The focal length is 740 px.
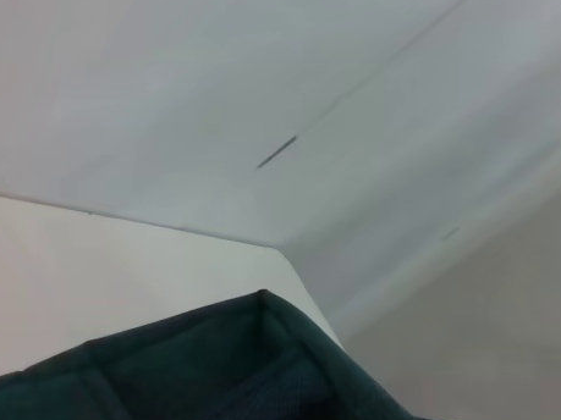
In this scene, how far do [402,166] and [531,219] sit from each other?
0.669 metres

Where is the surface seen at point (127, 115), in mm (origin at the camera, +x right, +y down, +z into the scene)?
(-102, -64, 502)

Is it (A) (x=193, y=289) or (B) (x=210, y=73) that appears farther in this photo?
(A) (x=193, y=289)

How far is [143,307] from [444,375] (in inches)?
40.12

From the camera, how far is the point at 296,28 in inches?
20.09

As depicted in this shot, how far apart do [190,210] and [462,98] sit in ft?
1.019

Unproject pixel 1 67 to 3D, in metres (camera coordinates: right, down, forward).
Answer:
(-0.150, -0.077, 0.407)

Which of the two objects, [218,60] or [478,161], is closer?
[218,60]

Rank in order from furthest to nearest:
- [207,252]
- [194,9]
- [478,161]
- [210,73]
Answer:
[478,161]
[207,252]
[210,73]
[194,9]

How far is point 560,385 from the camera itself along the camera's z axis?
4.574 feet

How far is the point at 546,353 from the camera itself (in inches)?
55.35

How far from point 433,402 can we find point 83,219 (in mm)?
1058

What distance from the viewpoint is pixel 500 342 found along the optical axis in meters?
1.434

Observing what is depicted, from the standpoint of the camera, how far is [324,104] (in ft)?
2.065

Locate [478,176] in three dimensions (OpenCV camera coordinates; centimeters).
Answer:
(28.0, -4.8, 104.9)

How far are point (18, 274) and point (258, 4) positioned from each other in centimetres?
22.6

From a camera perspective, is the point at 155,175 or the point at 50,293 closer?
the point at 50,293

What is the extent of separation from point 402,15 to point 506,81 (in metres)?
0.274

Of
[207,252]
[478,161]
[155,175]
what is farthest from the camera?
[478,161]

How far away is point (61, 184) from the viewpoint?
53.7cm

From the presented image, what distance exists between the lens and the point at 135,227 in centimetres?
64.0

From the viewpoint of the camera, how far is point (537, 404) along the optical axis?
1.403 meters

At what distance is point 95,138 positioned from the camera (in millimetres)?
507
